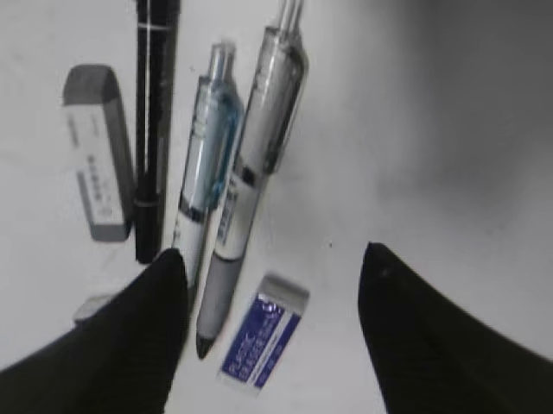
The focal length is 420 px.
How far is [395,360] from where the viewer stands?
9.3cm

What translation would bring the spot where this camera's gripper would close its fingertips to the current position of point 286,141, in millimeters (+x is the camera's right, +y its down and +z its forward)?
(4, -43, 27)

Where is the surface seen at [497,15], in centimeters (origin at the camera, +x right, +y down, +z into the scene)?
(6.4, -5.2, 12.6)

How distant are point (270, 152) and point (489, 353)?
94 mm

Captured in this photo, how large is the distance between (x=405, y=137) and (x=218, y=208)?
7.2 centimetres

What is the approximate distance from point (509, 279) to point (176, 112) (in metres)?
0.135

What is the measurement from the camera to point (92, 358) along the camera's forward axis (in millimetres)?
69

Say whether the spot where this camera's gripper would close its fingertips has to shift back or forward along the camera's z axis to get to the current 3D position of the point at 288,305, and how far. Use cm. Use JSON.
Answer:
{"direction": "forward", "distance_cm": 4.1}

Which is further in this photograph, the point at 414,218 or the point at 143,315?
the point at 414,218

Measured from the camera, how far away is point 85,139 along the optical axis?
0.145 m

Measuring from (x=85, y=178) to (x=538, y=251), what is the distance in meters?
0.163

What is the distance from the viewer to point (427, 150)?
14.3 cm

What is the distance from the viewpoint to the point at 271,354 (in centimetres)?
16.9

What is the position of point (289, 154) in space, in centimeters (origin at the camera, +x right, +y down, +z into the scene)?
(0.4, -1.3, 14.9)

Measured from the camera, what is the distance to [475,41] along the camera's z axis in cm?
12.9

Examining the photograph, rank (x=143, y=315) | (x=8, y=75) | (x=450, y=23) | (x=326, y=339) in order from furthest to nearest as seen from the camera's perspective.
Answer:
(x=326, y=339) → (x=8, y=75) → (x=450, y=23) → (x=143, y=315)

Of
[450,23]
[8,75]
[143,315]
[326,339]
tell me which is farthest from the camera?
[326,339]

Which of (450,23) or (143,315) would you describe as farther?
(450,23)

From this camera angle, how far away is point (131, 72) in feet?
0.478

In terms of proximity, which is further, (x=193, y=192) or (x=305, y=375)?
(x=305, y=375)

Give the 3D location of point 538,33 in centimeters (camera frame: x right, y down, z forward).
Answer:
(7.7, -4.7, 12.6)

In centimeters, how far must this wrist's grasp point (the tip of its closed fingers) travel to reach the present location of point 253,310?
4.8

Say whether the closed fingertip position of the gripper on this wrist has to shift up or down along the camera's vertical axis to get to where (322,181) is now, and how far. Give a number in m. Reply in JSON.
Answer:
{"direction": "up", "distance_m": 0.029}

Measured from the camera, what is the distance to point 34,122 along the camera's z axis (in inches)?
6.16

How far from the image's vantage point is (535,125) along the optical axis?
13.5 centimetres

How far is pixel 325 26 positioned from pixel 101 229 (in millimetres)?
110

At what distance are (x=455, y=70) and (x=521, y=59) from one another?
0.74 inches
